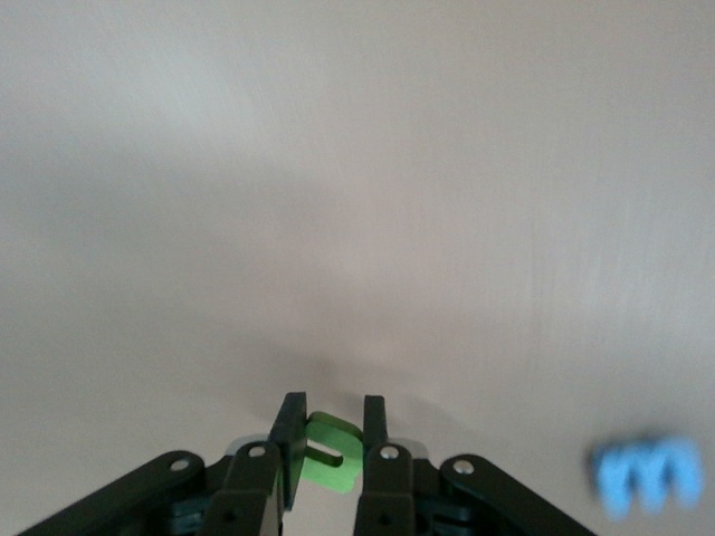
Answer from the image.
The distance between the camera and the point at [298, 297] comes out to 19 centimetres.
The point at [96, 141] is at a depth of 19 centimetres.
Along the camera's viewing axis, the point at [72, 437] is 20 centimetres out.
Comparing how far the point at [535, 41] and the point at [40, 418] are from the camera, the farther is the point at [40, 418].
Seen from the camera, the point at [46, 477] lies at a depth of 21 centimetres.
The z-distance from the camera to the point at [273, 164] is 18 centimetres.
